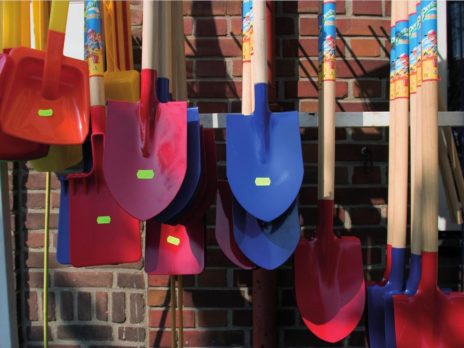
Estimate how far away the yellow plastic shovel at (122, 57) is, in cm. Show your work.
Edges: (120, 1), (122, 101)
True size ≈ 32.2 cm
Apparent size = √((122 − 120)² + (101 − 1)²) = 100 px
Focal length ≈ 320 px
Depth = focal length × true size / apparent size = 320 × 32.2 / 100 = 103.0 cm
